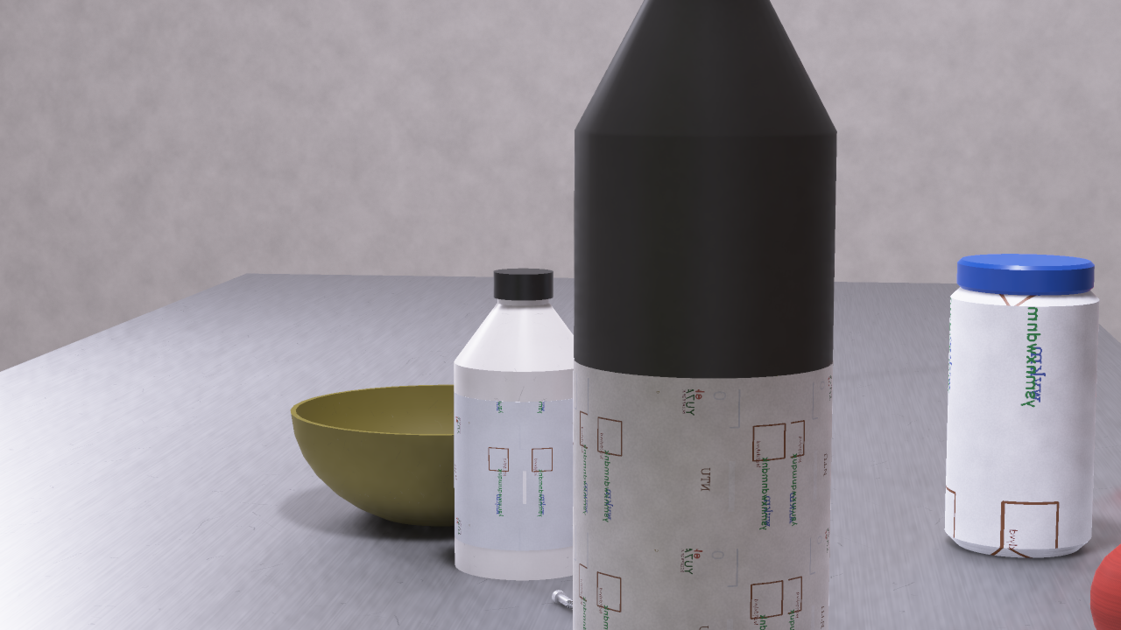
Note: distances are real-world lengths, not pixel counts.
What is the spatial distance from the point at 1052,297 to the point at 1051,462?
8.4cm

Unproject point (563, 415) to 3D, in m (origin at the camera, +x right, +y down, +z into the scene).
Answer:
(0.002, 0.049, 1.051)

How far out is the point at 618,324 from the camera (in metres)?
0.695

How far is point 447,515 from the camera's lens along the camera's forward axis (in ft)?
3.790

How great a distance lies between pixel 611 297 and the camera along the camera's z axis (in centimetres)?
69.6

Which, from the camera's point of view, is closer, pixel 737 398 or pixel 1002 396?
pixel 737 398

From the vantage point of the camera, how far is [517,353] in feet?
3.435

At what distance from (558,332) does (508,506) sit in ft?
0.293

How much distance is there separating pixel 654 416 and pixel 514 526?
0.371m

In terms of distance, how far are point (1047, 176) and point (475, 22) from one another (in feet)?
3.254

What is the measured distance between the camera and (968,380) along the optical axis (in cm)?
110.5

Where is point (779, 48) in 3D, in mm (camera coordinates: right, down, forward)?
(71, -87, 697)

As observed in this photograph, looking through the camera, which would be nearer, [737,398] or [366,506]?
[737,398]

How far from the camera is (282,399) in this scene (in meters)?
1.600

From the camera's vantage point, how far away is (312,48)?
374.8 cm

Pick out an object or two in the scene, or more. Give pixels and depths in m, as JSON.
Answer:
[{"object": "bottle", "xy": [515, 436], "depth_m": 1.046}]

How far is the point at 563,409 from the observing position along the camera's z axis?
1051 millimetres

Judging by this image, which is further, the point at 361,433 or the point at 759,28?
the point at 361,433
